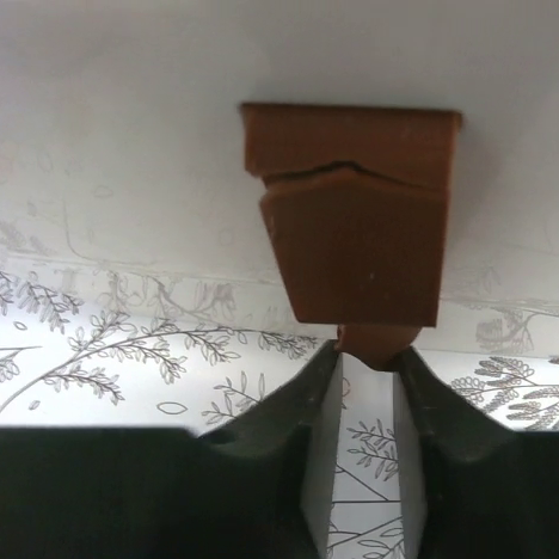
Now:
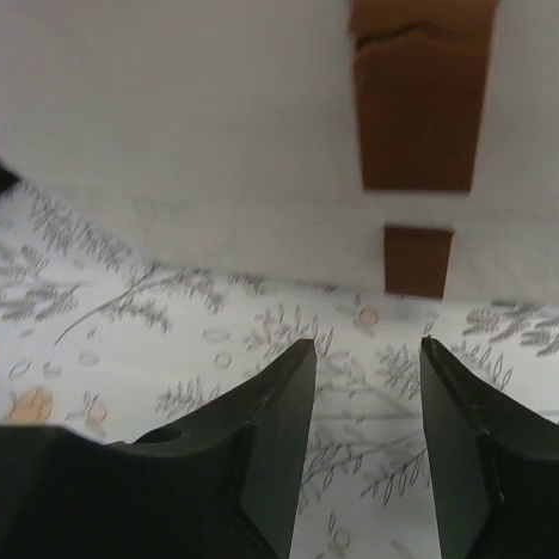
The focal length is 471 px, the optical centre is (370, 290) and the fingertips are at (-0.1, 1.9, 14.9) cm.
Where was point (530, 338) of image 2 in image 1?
[519, 411]
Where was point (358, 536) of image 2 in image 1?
out of view
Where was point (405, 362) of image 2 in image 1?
[380, 438]
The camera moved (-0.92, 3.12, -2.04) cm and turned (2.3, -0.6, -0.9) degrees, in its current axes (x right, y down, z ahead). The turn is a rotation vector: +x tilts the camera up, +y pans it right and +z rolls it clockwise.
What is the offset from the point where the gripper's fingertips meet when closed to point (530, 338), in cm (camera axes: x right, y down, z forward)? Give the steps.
Same point in image 1: (519, 411)
Lens distortion: small
Corrected for the turn = (519, 411) rotated by (-2.3, 0.6, 0.9) degrees = (524, 434)
Shift in y = 434 - 338 = 96 px
Pixels from centre = 434 - 290 = 144 px
Depth = (focal length * move down - pixels from centre * move ahead) / shift = (471 * 3.12 - 144 * (-2.04)) / 96 = (1469.52 - (-293.76)) / 96 = 1763.28 / 96 = 18.4 cm
Right of the camera = (x - centre x) * depth / focal length = (530 - 370) * 18.4 / 471 = 6.3 cm
Down from the camera = (y - centre y) * depth / focal length = (338 - 290) * 18.4 / 471 = 1.9 cm
Offset = (right, down, depth) - fingertips = (6.3, 1.9, 18.4) - (-0.1, 1.9, 14.9) = (6.4, 0.0, 3.5) cm
Between the fingers? no
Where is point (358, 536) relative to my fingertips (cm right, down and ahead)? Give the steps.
Same point in image 1: out of view, so can't triangulate
Depth: about 16.8 cm
Right of the camera = (x - centre x) * depth / focal length = (358 - 370) * 16.8 / 471 = -0.4 cm
Down from the camera = (y - centre y) * depth / focal length = (536 - 290) * 16.8 / 471 = 8.8 cm
Offset = (right, down, depth) - fingertips = (-0.4, 8.8, 16.8) - (-0.1, 1.9, 14.9) = (-0.3, 6.9, 1.9) cm
Between the fingers? no
